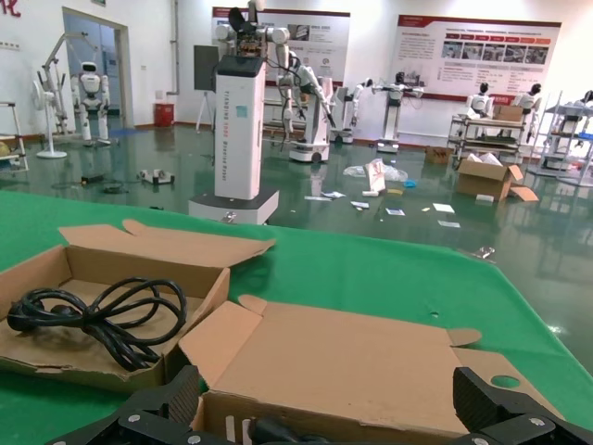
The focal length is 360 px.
(1) Okay, the point at (223,179) versus the point at (86,106): which one's closer to the camera? Reply in plain English.
Solution: The point at (223,179) and the point at (86,106) differ in depth, and the closer of them is the point at (223,179).
(2) Report the depth value at the point at (467,183). Reply in plain English.
Solution: The camera's distance to the point at (467,183) comes out to 4.61 meters.
(3) Between the point at (462,50) and the point at (577,140), which is further from where the shot was taken? Reply in plain English.
Solution: As for the point at (577,140) and the point at (462,50), the farther away is the point at (462,50).
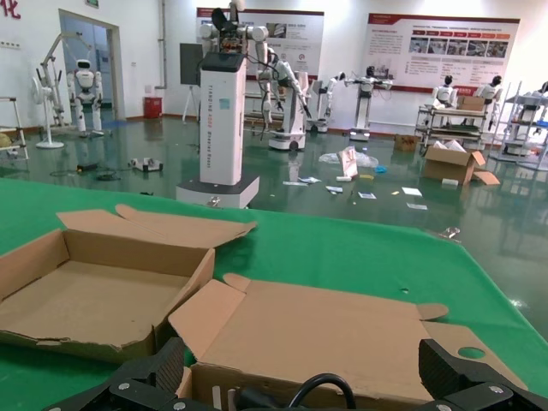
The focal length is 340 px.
(4) Okay, the point at (46,171) versus the point at (75,139): which one's closer to the camera? Reply in plain English.
Solution: The point at (46,171) and the point at (75,139) differ in depth, and the closer of them is the point at (46,171).
(5) Report the depth value at the point at (250,44). Reply in plain English.
Solution: The camera's distance to the point at (250,44) comes out to 2.85 meters.
(6) Between the point at (532,49) and the point at (7,153), which is further from where the shot was taken? Reply in plain English.
Solution: As for the point at (7,153) and the point at (532,49), the farther away is the point at (532,49).
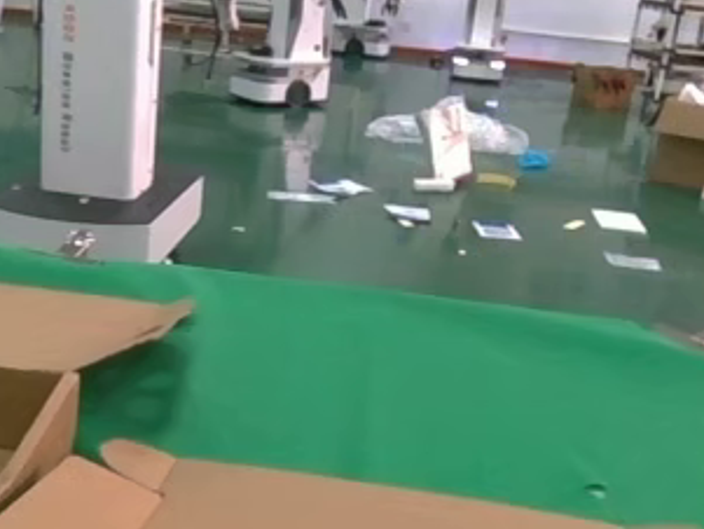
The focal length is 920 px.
(7) Okay, the point at (698,169) versus the point at (394,31): which one's closer to the camera? Reply in plain English.
Solution: The point at (698,169) and the point at (394,31) differ in depth, and the closer of them is the point at (698,169).
(8) Report the depth value at the point at (541,160). Reply in plain English.
Solution: The camera's distance to the point at (541,160) comes out to 4.94 meters.
(9) Between the point at (3,146) and the point at (646,352), which is further from where the shot was taken? Reply in plain English.
Solution: As for the point at (646,352) and the point at (3,146), the farther away is the point at (3,146).
